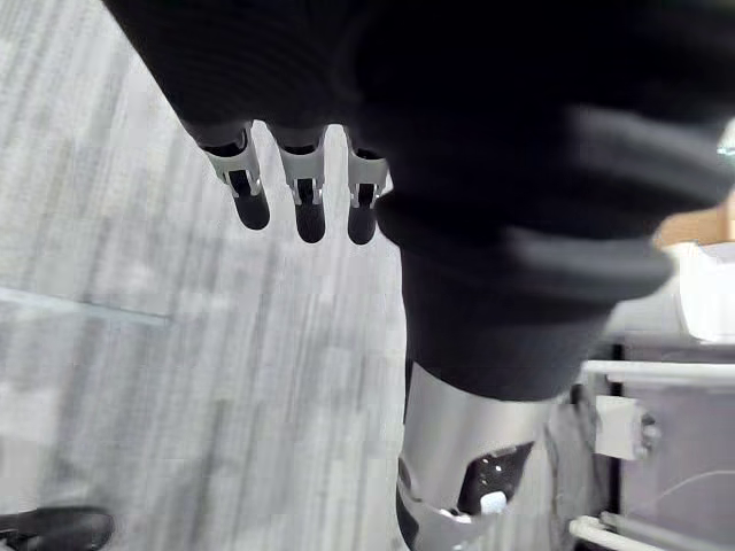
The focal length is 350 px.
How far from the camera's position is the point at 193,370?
61.2cm

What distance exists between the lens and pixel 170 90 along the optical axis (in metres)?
0.076

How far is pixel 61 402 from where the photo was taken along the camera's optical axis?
19.79 inches

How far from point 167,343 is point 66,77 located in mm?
438

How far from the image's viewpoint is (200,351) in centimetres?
62.1

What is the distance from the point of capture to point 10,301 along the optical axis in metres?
0.477

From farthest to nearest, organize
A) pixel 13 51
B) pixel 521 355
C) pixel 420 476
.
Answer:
pixel 13 51
pixel 420 476
pixel 521 355

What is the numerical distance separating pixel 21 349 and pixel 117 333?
113 millimetres

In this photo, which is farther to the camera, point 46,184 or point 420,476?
point 46,184

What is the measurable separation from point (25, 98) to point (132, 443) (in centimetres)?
54.1

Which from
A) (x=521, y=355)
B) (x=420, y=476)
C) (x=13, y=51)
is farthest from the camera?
(x=13, y=51)

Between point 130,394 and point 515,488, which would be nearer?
point 515,488

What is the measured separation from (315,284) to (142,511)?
1.610ft

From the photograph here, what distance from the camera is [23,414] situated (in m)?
0.476

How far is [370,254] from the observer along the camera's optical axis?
0.885 m

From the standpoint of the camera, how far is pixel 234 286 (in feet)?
2.189

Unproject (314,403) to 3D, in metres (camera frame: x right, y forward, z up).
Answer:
(-0.136, 0.753, -0.258)

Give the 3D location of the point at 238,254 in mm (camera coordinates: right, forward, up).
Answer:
(-269, 672, 60)

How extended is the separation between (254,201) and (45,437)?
23.26 inches

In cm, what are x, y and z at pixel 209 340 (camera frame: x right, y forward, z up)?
(-30.5, 63.2, -10.1)

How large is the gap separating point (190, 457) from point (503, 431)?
684 millimetres

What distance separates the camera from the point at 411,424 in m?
0.093

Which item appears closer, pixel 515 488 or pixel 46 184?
pixel 515 488
